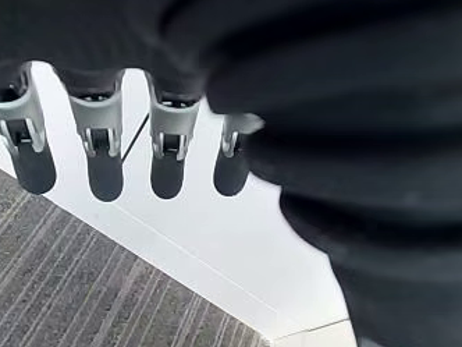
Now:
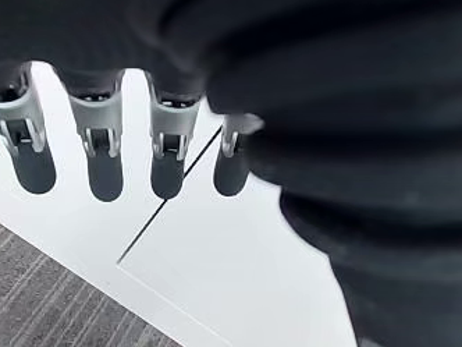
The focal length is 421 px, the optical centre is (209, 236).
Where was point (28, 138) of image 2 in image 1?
on the gripper
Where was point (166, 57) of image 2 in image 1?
on the gripper
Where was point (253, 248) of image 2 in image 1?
hidden
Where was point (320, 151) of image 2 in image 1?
on the gripper
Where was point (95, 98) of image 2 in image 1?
on the gripper
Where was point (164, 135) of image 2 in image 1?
on the gripper
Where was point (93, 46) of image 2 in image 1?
on the gripper
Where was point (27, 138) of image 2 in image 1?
on the gripper
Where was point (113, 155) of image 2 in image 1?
on the gripper
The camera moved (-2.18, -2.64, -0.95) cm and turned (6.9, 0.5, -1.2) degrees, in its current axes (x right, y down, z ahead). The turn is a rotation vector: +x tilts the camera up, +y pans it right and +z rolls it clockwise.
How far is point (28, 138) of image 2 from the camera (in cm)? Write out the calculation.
Match in image 1: it moves with the camera, so can't triangulate
Estimated depth ≈ 13.5 cm
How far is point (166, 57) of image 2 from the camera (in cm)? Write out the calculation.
Match in image 1: it moves with the camera, so can't triangulate
Estimated depth ≈ 8.2 cm
